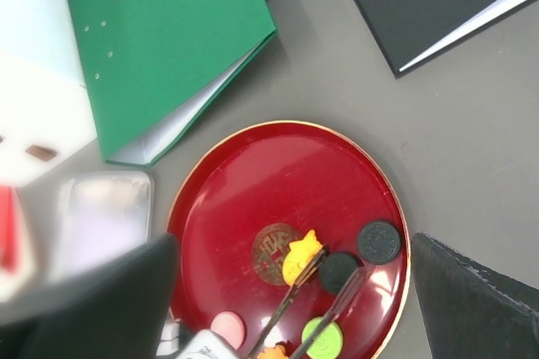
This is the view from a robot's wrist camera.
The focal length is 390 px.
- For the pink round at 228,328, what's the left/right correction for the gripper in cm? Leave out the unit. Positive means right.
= -8.4
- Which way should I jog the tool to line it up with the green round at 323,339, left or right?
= right
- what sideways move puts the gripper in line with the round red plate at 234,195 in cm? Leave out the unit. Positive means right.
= -8.1
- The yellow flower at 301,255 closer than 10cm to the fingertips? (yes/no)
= no
